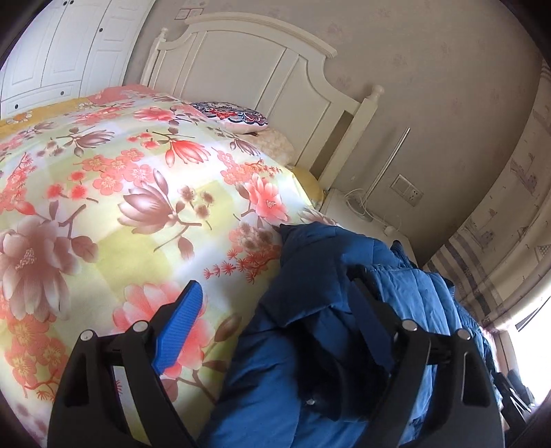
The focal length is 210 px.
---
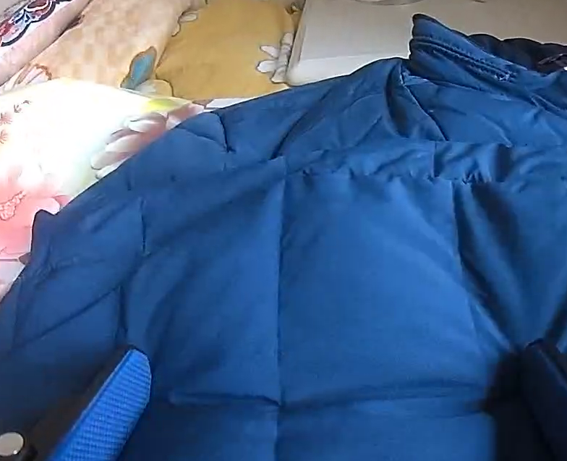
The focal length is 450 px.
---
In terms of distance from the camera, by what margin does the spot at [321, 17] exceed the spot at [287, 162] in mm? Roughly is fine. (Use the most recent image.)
Roughly 528 mm.
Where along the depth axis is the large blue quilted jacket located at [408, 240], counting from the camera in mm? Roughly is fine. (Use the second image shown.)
I'd estimate 123 mm.
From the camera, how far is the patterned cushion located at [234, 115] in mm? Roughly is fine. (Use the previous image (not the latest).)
Somewhere near 700 mm.
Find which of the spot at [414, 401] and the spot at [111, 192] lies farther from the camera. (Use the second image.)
The farther one is the spot at [111, 192].
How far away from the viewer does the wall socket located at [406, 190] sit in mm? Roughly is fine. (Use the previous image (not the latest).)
The camera is 890 mm from the wall socket located at [406, 190].
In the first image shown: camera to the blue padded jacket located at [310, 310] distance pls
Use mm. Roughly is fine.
Depth: 134 mm.
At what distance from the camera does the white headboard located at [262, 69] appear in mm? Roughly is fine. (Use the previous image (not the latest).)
Estimated at 843 mm.
